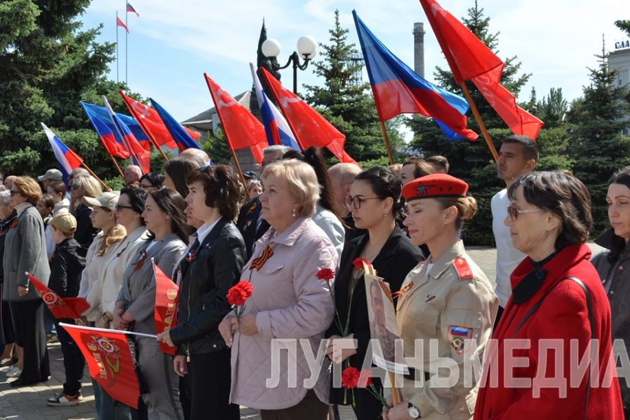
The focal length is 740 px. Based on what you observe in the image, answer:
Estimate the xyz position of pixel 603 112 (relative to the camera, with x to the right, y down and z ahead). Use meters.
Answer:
(9.64, -3.26, 25.01)

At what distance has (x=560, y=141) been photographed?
2371cm

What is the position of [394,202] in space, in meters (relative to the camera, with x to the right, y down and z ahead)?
(0.43, -0.04, 3.98)

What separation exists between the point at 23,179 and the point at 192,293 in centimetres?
460

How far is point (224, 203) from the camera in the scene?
461 centimetres

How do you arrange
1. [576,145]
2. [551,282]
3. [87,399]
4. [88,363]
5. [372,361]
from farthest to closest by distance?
[576,145] > [87,399] > [88,363] > [372,361] > [551,282]

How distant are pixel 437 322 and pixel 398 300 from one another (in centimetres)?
31

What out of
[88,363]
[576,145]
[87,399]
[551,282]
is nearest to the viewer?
[551,282]

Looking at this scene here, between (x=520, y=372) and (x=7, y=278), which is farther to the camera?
(x=7, y=278)

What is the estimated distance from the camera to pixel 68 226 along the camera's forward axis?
740 cm

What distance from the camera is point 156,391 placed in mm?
5125

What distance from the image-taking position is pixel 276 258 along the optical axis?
13.2ft

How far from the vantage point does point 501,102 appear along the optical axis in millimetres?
7122

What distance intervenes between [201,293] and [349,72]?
21608 mm

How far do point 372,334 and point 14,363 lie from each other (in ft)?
22.0

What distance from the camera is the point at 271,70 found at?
16.6 metres

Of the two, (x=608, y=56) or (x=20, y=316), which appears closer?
(x=20, y=316)

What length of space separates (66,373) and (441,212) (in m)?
5.11

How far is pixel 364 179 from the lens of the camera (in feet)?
13.1

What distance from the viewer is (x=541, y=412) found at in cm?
256

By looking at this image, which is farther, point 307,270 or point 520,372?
point 307,270

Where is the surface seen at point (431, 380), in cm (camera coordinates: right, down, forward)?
(50, 73, 314)

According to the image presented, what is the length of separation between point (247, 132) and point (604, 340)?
24.8ft
